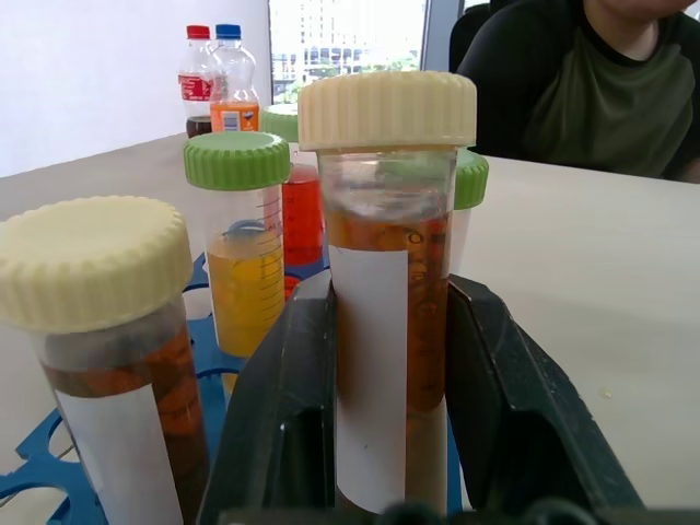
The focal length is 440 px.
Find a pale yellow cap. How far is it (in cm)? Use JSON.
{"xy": [392, 108], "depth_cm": 6.7}
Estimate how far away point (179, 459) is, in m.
0.093
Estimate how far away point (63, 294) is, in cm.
6.6
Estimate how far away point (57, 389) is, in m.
0.081
